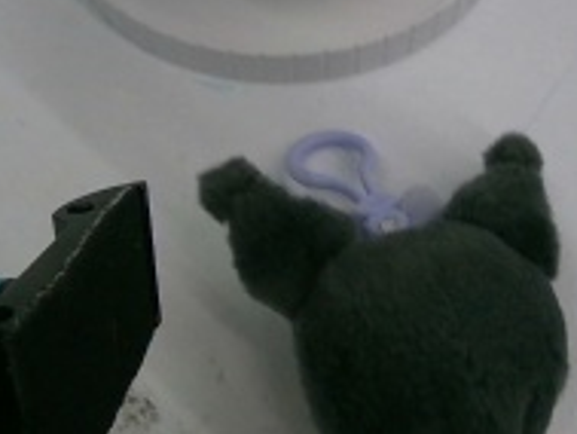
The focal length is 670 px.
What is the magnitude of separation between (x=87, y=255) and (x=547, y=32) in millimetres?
196

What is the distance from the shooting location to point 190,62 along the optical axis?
0.221 m

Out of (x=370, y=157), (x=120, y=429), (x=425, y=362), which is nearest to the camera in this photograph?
(x=425, y=362)

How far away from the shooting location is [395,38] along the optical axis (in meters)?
0.214

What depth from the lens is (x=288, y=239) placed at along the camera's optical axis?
159mm

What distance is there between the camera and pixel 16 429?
0.226ft

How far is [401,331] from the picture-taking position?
5.39 inches

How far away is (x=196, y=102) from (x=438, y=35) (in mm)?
85

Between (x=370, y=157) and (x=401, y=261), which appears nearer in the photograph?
(x=401, y=261)

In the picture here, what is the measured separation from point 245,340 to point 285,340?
0.011 m

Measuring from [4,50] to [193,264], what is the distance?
10.3 centimetres

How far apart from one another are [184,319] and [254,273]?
40 mm

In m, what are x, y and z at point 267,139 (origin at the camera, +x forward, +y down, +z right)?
(0.213, -0.025, -0.006)

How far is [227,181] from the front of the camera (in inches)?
6.56

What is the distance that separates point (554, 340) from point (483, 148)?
81 millimetres

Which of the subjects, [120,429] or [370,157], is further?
[370,157]

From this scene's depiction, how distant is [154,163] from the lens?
0.211 metres

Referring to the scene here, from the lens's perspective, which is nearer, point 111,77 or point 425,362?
point 425,362

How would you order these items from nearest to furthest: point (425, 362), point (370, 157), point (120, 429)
1. point (425, 362)
2. point (120, 429)
3. point (370, 157)

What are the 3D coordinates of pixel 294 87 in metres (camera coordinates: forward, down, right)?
(0.220, -0.043, 0.002)

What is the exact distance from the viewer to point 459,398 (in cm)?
13.2

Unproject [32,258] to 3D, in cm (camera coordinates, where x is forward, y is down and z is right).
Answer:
(20.0, 1.2, -7.5)

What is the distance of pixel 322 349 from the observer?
0.479 ft
